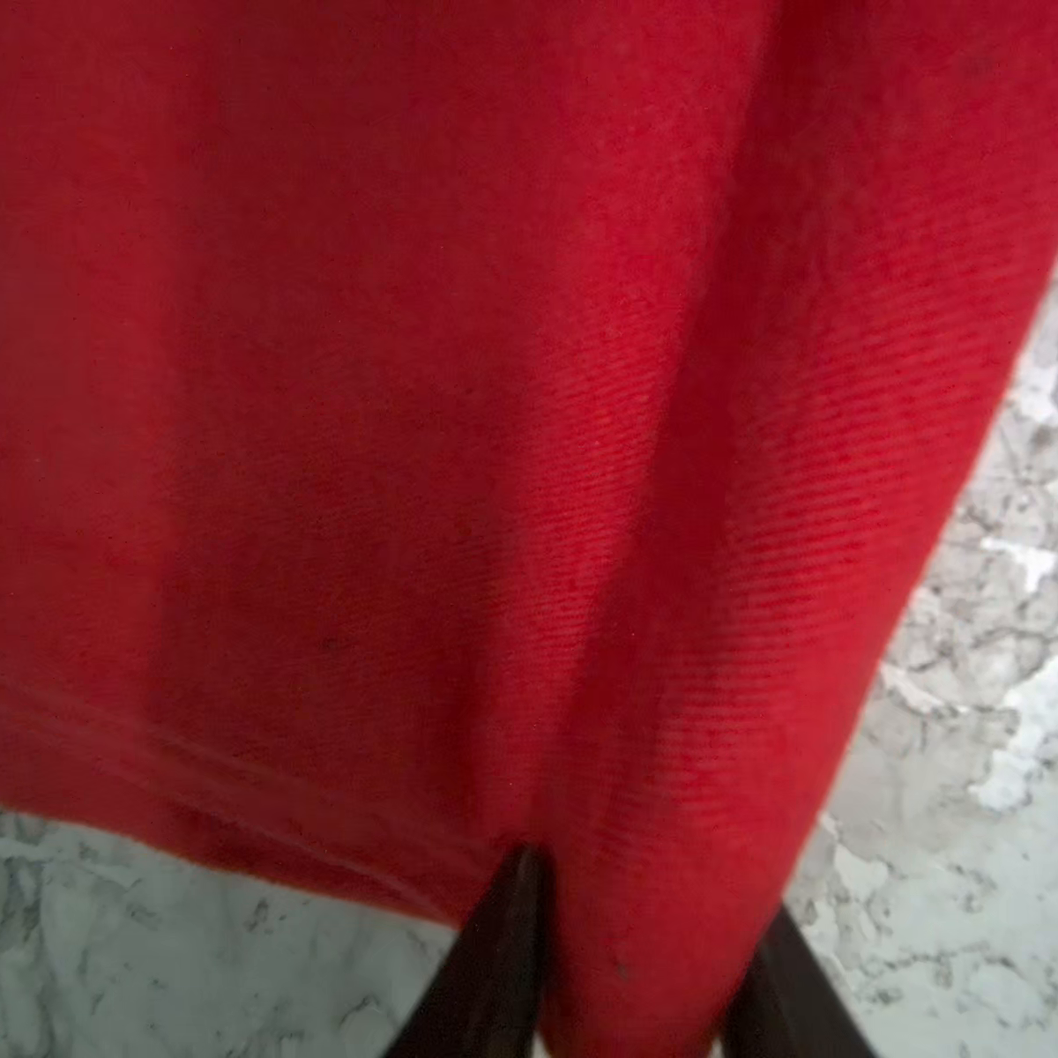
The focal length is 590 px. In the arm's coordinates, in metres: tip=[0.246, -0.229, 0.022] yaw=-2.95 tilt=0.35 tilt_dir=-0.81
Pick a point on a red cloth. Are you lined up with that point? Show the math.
Red cloth: pixel (301, 366)
Going straight down, the gripper lands at: (617, 873)
Offset right in the image ≈ -0.050 m
Offset up in the image ≈ 0.075 m
Image right, in the arm's axes = (cos(yaw), sin(yaw)) = (cos(-2.95), sin(-2.95)) = (-0.982, -0.190)
Image up, in the arm's axes = (-sin(yaw), cos(yaw)) = (0.190, -0.982)
Move = offset right · image right + offset up · image up = -0.050 · (-0.982, -0.190) + 0.075 · (0.190, -0.982) = (0.063, -0.064) m
Target = tip + move = (0.246, -0.229) + (0.063, -0.064) = (0.309, -0.293) m
Distance to move = √(0.063² + (-0.064)²) = 0.090 m
Lined up (within 0.02 m)? 0.090 ≥ 0.02, so no
